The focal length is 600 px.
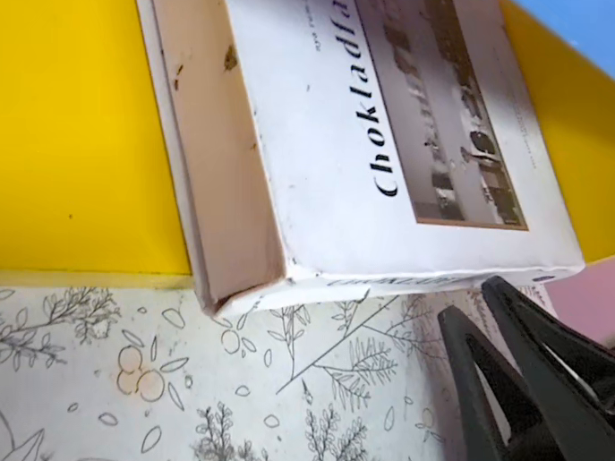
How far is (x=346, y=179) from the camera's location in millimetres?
201

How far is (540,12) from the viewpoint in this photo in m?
0.099

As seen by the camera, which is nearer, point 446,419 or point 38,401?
point 38,401

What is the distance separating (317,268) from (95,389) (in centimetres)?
7.0

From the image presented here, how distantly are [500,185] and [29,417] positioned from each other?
0.230 meters

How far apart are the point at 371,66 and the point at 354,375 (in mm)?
115

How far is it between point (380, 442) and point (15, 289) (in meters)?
0.156

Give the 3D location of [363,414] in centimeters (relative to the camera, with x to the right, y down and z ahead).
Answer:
(2.0, 6.9, 24.6)

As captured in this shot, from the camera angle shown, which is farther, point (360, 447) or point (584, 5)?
point (360, 447)

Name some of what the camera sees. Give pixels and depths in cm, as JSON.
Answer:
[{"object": "white book", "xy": [371, 76], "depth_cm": 23.3}]

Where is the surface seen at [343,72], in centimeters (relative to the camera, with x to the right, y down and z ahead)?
(1.1, -5.2, 21.9)

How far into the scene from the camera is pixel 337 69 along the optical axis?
0.710 ft

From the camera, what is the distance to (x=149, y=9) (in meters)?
0.207

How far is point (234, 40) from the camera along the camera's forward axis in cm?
17.9

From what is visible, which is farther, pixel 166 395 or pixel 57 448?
pixel 166 395

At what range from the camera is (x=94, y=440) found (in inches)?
6.19

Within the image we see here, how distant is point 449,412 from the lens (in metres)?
0.294

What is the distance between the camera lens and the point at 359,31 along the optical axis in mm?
238
